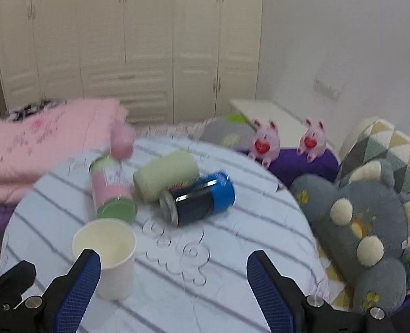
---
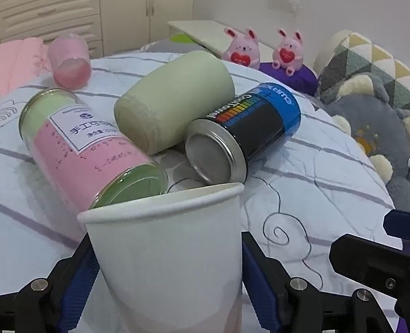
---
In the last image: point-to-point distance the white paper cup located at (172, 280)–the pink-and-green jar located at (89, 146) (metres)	0.10
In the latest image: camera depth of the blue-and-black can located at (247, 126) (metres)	0.18
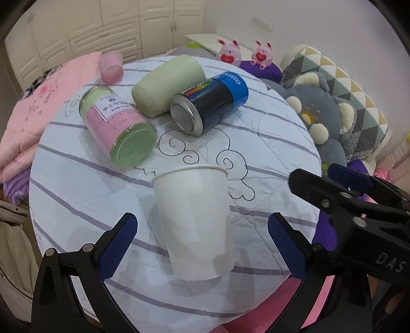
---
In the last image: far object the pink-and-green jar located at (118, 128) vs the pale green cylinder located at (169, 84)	pale green cylinder
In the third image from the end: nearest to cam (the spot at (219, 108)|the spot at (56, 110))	spot at (56, 110)
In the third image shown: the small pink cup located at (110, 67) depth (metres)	0.24
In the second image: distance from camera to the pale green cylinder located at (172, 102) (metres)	0.20
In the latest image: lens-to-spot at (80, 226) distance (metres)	0.14
